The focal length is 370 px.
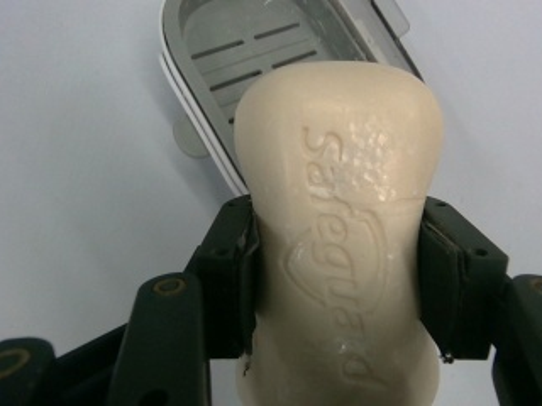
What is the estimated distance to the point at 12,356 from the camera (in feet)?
0.187

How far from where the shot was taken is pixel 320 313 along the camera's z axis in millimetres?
78

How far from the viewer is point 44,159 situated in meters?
0.195

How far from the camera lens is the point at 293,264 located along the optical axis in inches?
3.09

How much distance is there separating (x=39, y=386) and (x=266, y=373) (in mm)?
47

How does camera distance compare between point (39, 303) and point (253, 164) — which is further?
point (39, 303)

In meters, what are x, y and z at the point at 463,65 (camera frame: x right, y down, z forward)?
(0.112, -0.080, 0.204)

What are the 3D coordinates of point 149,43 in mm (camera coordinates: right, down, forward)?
(-64, -86, 203)

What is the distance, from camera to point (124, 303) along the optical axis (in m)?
0.188

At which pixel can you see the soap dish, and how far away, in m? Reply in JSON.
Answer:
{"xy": [232, 51], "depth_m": 0.165}

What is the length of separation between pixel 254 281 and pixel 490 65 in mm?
203

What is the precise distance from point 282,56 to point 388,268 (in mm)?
124

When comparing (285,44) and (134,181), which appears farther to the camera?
(134,181)

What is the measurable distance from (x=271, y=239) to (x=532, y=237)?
0.606 ft

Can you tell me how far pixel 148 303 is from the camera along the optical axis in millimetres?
66

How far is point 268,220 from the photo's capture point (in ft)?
0.269

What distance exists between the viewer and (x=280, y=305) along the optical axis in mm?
81
